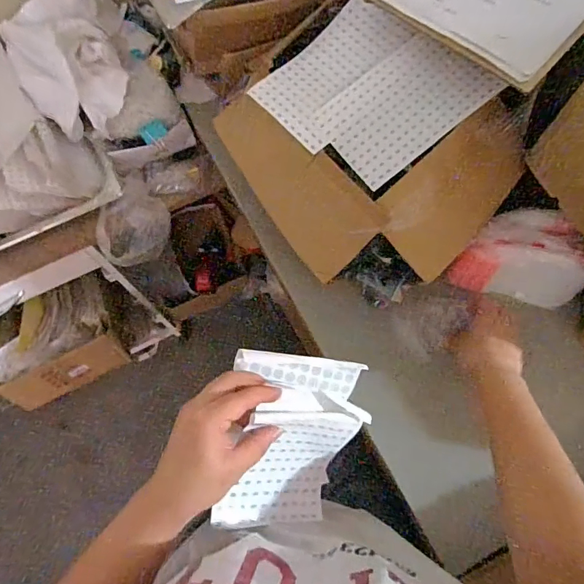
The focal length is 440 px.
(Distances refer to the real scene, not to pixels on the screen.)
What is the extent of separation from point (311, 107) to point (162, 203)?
35.6 centimetres

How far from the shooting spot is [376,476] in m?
0.555

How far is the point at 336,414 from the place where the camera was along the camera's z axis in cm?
43.2

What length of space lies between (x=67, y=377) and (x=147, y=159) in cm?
49.3

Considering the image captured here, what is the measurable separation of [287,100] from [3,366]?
752mm

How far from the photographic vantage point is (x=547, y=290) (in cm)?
61.4

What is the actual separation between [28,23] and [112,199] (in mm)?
300

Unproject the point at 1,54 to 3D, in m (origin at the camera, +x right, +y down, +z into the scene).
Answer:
(-0.464, -0.380, 0.692)

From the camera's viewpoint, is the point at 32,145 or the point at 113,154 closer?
the point at 32,145

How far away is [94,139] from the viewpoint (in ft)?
2.406

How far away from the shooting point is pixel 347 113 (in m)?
0.531

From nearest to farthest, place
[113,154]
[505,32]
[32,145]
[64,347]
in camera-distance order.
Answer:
[505,32]
[32,145]
[113,154]
[64,347]

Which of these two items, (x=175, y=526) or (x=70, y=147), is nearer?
(x=175, y=526)

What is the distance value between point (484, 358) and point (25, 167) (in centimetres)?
70.9

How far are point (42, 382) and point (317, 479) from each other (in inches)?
26.63

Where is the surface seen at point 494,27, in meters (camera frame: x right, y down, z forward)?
(0.231, -0.302, 0.494)

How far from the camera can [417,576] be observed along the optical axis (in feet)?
1.207

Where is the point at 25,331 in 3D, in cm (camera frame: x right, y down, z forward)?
(-53.4, 7.7, 88.1)

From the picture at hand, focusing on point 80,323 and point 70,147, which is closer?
point 70,147

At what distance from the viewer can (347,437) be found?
44.4 centimetres

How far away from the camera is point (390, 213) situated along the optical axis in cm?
51.9

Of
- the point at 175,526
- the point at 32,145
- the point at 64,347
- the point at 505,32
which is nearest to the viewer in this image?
the point at 175,526

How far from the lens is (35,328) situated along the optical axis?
2.952ft
